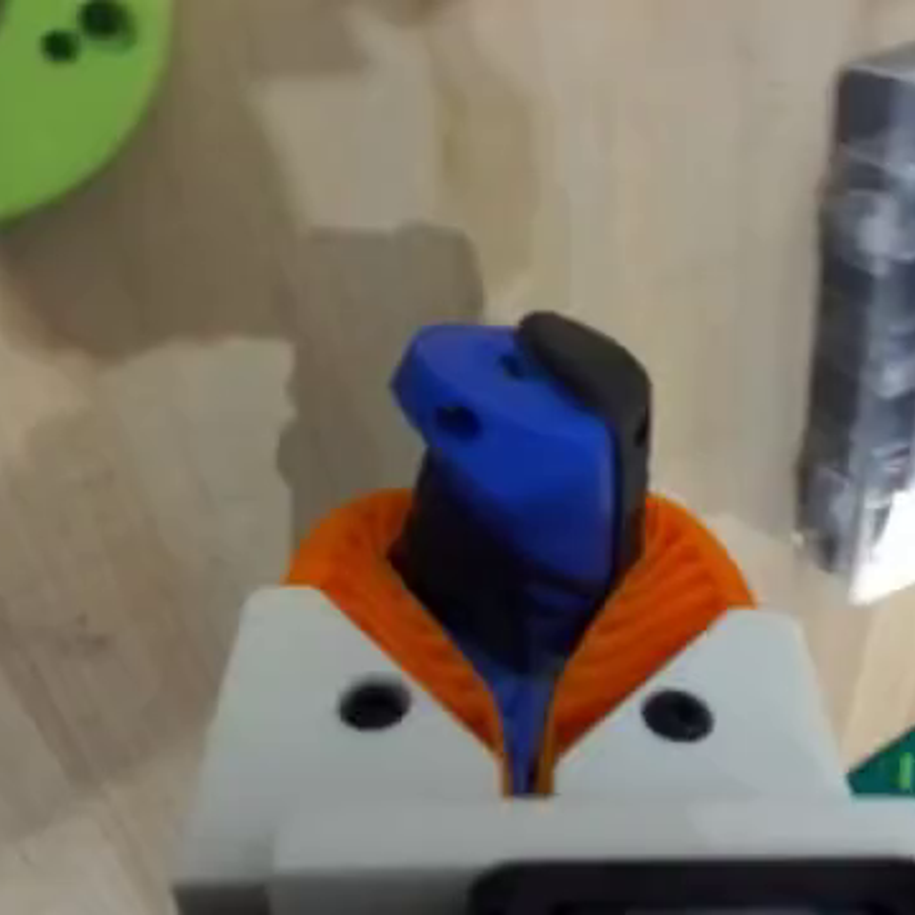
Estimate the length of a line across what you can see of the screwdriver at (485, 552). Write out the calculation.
True size: about 4.6 cm
Endpoints: (390, 551), (636, 555)
Size in pixels = sqrt((636 - 390)^2 + (555 - 551)^2) = 246 px
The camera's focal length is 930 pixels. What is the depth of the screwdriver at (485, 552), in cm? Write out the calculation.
Distance = focal length * true size / size in pixels = 930 * 4.6 / 246 = 17.4 cm
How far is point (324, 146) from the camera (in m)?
0.211
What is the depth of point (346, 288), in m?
0.232
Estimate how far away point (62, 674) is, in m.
0.258
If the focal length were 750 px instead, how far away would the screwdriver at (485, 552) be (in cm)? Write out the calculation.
Distance = focal length * true size / size in pixels = 750 * 4.6 / 246 = 14.0 cm
